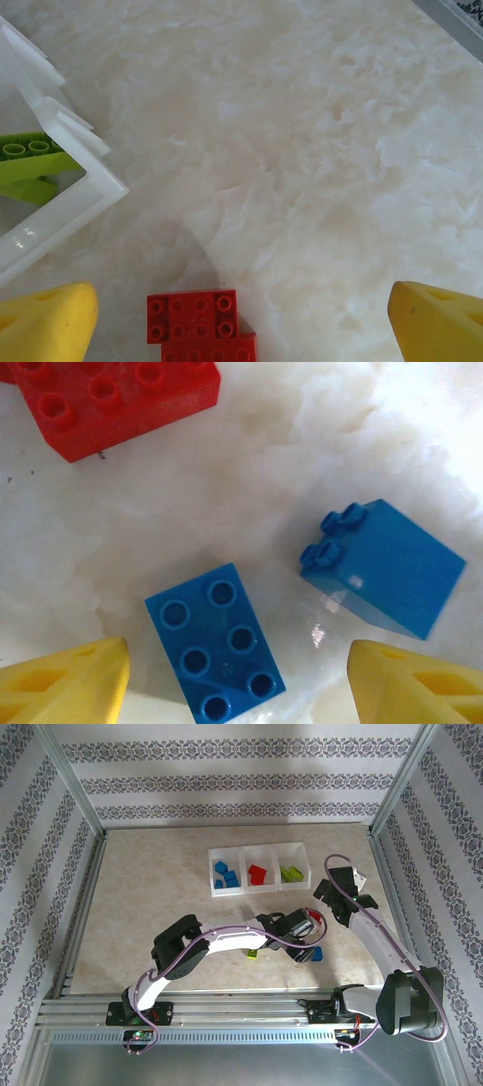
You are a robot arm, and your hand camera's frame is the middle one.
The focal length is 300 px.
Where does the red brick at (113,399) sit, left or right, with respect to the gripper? left
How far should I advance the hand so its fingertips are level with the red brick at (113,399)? 3.6 cm
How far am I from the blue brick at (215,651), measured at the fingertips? 0.8 cm
